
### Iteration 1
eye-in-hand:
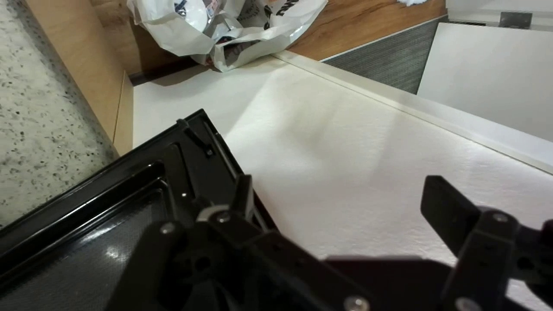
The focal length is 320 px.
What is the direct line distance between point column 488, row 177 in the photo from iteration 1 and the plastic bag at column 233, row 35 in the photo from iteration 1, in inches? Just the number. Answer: 26.0
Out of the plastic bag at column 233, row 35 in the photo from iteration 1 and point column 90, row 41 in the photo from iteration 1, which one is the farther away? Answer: plastic bag at column 233, row 35 in the photo from iteration 1

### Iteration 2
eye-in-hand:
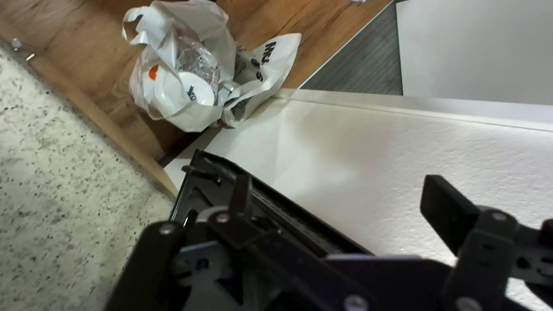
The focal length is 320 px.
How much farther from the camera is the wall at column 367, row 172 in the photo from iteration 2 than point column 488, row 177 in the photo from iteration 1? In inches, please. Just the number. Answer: 7.7
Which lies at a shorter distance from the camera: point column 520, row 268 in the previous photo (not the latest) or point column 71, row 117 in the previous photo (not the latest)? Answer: point column 520, row 268 in the previous photo (not the latest)

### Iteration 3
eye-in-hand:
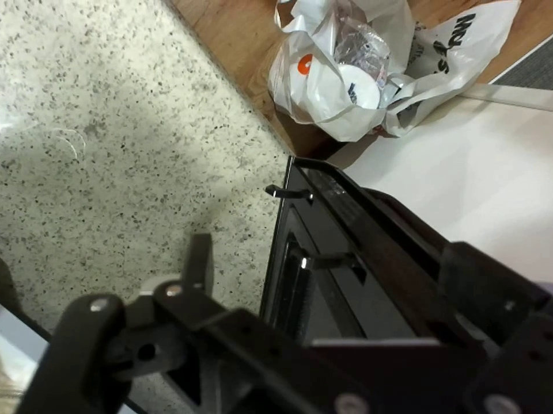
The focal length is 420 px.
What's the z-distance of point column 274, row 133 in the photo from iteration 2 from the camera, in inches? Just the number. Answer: 31.7
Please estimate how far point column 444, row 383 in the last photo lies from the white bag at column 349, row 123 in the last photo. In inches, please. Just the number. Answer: 30.5
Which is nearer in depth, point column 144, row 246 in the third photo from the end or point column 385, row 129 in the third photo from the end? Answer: point column 144, row 246 in the third photo from the end
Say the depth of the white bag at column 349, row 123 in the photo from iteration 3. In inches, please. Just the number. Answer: 32.6
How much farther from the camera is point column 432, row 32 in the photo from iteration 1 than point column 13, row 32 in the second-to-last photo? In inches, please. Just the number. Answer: 22.1
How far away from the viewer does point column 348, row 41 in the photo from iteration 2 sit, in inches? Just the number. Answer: 58.3
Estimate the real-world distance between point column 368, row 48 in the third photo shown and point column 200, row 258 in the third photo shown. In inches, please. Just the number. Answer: 30.9
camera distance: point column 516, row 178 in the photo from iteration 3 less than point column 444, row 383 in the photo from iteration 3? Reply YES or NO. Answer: NO
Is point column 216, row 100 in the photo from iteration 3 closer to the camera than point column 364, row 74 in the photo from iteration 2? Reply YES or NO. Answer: YES
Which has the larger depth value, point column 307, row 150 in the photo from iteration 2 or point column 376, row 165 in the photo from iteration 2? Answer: point column 307, row 150 in the photo from iteration 2
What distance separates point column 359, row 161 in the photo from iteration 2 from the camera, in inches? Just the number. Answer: 21.3
